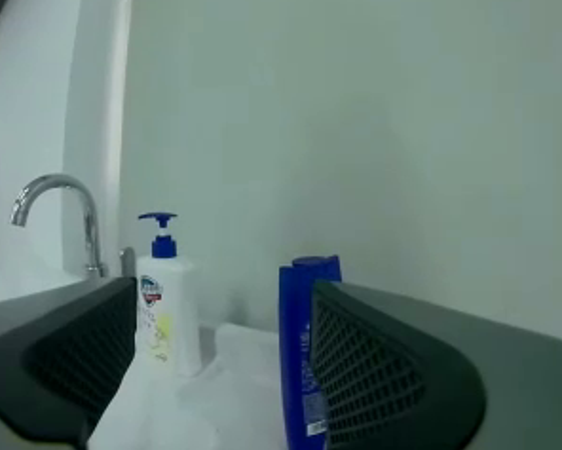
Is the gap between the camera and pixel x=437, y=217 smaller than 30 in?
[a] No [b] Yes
b

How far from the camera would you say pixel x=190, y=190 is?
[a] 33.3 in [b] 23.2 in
b

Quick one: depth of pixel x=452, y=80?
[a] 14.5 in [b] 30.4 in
a

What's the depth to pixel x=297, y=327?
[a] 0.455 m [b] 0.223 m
b

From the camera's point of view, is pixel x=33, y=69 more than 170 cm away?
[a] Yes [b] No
b

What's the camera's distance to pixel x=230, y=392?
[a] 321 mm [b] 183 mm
a

